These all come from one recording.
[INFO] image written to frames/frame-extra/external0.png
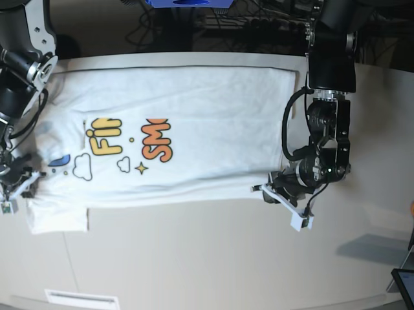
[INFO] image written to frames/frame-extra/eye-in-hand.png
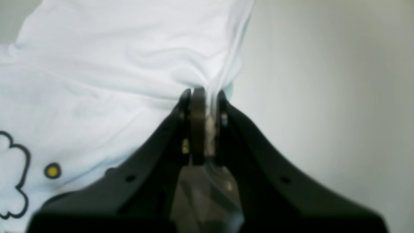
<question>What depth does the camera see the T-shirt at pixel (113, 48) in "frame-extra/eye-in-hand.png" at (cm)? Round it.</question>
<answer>14 cm.</answer>
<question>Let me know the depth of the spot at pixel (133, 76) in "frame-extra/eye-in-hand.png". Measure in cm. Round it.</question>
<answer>13 cm.</answer>
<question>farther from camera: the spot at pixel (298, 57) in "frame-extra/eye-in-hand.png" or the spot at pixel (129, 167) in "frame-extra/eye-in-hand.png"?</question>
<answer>The spot at pixel (298, 57) in "frame-extra/eye-in-hand.png".</answer>
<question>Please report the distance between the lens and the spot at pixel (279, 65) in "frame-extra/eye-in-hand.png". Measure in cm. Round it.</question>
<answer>15 cm.</answer>
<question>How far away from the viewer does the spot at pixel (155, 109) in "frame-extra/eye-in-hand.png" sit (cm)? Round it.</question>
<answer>13 cm.</answer>
